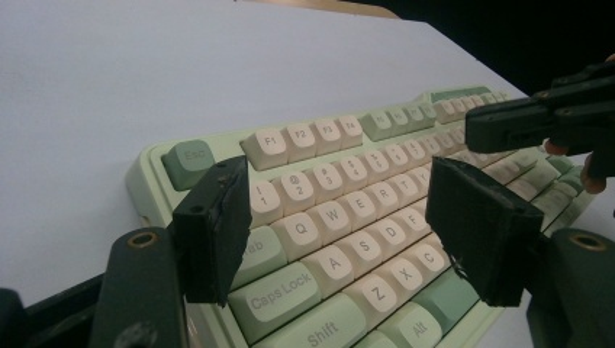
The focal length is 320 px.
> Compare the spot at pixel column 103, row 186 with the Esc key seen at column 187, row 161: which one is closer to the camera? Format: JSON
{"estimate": "Esc key seen at column 187, row 161"}
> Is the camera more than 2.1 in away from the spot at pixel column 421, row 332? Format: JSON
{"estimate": true}
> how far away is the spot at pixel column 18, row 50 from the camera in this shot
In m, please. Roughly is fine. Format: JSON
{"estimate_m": 0.19}
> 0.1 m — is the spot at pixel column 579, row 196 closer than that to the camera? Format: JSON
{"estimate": false}
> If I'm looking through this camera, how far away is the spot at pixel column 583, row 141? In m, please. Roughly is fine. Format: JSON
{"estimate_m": 0.17}
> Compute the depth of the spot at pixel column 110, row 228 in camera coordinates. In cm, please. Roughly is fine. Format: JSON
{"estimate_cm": 14}
